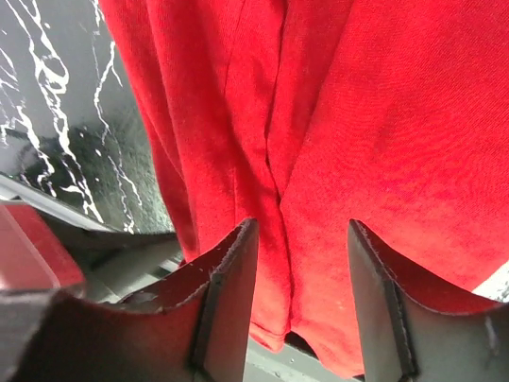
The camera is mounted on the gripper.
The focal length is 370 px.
The gripper needs to line up with the red cloth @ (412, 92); what side-to-side move does that take in inches? Answer in JSON. Use signs: + is right. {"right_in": 1.7}
if the hand moves 3 in straight ahead, does it still fall short of the red cloth
Answer in JSON. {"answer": false}
